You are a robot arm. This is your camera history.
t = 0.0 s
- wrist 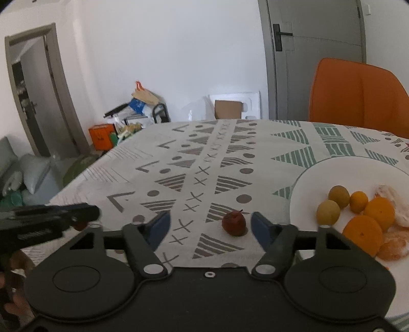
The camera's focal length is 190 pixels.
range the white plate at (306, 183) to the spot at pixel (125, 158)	34.3 cm
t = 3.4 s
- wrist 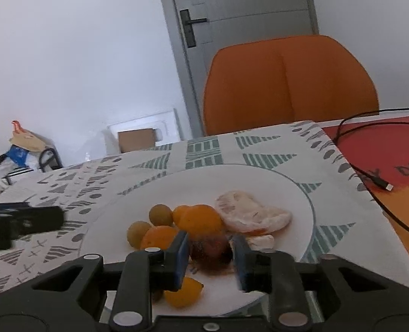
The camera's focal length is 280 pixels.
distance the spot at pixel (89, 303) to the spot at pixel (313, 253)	19.6 cm
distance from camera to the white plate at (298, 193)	24.2 cm
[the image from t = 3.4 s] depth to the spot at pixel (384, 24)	81.4 cm
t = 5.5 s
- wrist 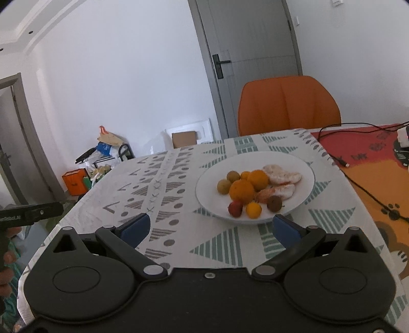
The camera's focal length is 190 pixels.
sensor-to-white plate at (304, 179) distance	30.1 cm
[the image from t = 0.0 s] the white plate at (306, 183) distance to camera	18.8 cm
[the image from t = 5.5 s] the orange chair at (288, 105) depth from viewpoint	78.8 cm
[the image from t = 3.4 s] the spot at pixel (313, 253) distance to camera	21.6 cm
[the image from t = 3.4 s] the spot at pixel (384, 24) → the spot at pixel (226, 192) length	101.1 cm
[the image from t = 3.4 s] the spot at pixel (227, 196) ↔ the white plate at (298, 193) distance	7.7 cm
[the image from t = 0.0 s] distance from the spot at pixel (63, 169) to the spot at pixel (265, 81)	263.1 cm
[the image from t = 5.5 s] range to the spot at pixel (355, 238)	6.6 cm
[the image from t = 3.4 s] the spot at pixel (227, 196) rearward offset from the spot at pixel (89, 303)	22.1 cm
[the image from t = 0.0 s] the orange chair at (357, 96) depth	49.9 cm
